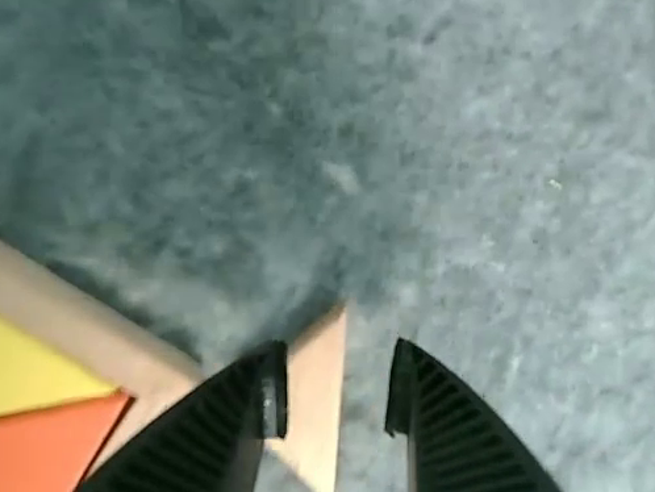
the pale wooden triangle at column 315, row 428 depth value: 133 mm
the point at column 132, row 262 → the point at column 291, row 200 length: 38 mm
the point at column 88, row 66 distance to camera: 124 mm
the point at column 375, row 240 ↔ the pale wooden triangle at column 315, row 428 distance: 44 mm
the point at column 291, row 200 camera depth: 131 mm
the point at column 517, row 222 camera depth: 134 mm
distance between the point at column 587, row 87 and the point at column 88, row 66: 105 mm
